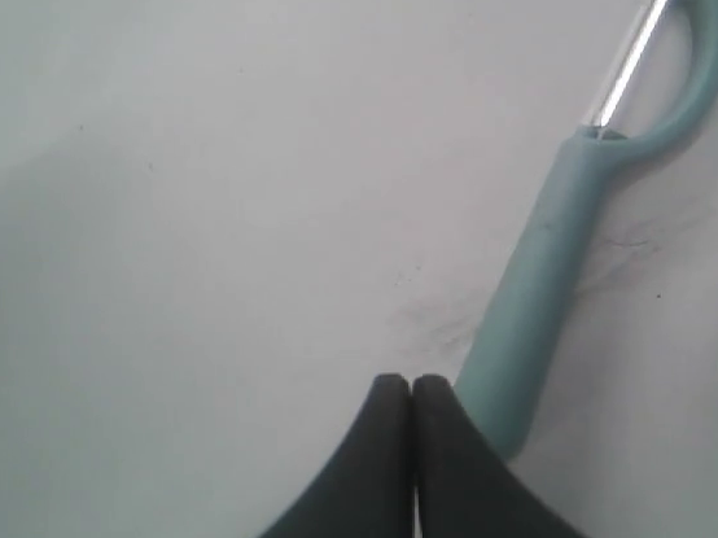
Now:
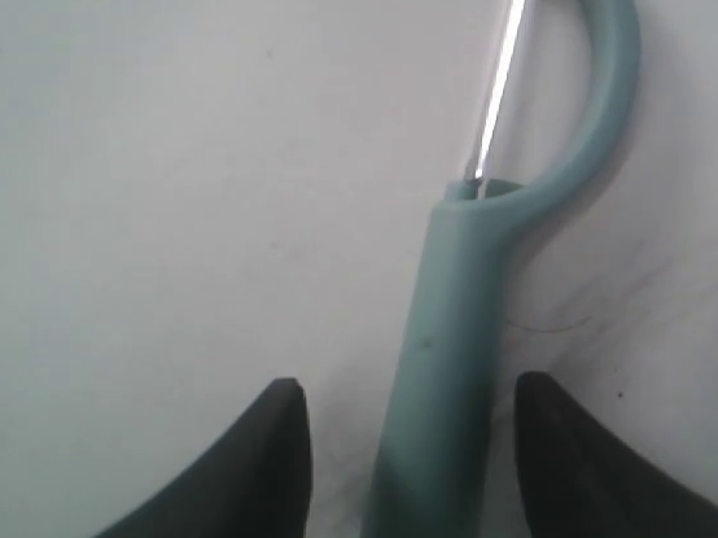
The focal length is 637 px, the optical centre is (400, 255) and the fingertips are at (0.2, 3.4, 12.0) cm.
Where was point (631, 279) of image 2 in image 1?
[685, 219]
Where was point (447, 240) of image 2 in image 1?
[576, 160]
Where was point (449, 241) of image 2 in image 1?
[577, 161]
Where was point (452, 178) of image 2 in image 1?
[581, 123]
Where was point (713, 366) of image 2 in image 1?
out of view
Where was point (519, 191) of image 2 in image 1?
[626, 140]
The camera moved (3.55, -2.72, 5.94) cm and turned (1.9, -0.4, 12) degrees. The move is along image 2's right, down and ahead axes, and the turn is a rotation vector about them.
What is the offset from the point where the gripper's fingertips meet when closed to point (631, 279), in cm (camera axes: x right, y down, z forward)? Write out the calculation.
Same point in image 1: (685, 219)
Lens distortion: small
With the camera's turn undone = (685, 219) rotated by (-1.9, 0.4, -12) degrees = (678, 181)
Parallax in y = 181 - 279 = -98 px
Pixels from centre = 181 - 255 = -74 px
Depth = (focal length * move down - pixels from centre * move ahead) / parallax = (637 * (-2.72) - (-74) * 5.94) / (-98) = (-1732.64 - (-439.56)) / (-98) = -1293.08 / (-98) = 13.2 cm
Right of the camera = (x - centre x) * depth / focal length = (631 - 400) * 13.2 / 637 = 4.8 cm
Down from the camera = (y - centre y) * depth / focal length = (279 - 255) * 13.2 / 637 = 0.5 cm
From the fingertips = (right, down, depth) - fingertips = (4.8, 0.5, 13.2) - (0.2, 3.4, 12.0) = (4.6, -2.9, 1.2) cm
Between the fingers? no
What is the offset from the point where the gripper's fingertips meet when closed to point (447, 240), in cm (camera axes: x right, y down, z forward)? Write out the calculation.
Same point in image 1: (576, 160)
Lens distortion: small
With the camera's turn undone = (576, 160) rotated by (-1.9, 0.4, -12) degrees = (558, 146)
Parallax in x = 558 - 447 = 111 px
Pixels from centre = 558 - 400 = 158 px
Depth = (focal length * move right - pixels from centre * move ahead) / parallax = (637 * 3.55 - 158 * 5.94) / 111 = (2261.35 - 938.52) / 111 = 1322.83 / 111 = 11.9 cm
Right of the camera = (x - centre x) * depth / focal length = (447 - 400) * 11.9 / 637 = 0.9 cm
Down from the camera = (y - centre y) * depth / focal length = (240 - 255) * 11.9 / 637 = -0.3 cm
From the fingertips = (right, down, depth) - fingertips = (0.9, -0.3, 11.9) - (0.2, 3.4, 12.0) = (0.7, -3.7, -0.1) cm
Between the fingers? no
